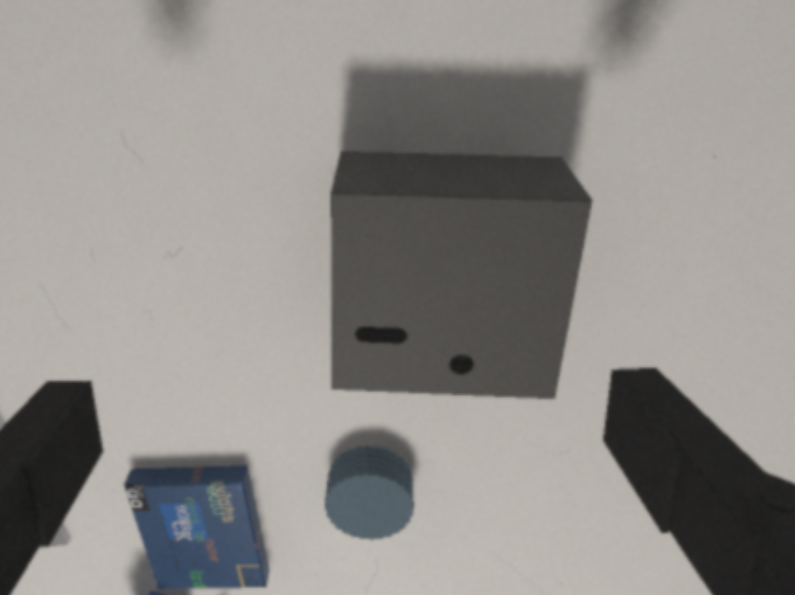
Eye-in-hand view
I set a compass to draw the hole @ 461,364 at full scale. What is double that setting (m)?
0.007

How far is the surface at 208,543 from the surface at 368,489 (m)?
0.079

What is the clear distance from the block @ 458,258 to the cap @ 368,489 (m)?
0.055

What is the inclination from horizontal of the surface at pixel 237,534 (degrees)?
0

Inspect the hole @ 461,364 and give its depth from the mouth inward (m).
0.005

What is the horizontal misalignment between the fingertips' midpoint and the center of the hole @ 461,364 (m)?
0.039

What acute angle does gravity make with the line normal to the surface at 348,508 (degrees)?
0

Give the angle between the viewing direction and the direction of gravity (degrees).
29

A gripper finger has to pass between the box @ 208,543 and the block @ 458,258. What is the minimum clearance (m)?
0.078

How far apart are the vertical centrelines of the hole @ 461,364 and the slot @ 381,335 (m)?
0.026

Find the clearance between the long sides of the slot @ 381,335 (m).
0.006

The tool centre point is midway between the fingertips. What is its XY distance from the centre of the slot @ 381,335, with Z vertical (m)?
0.017

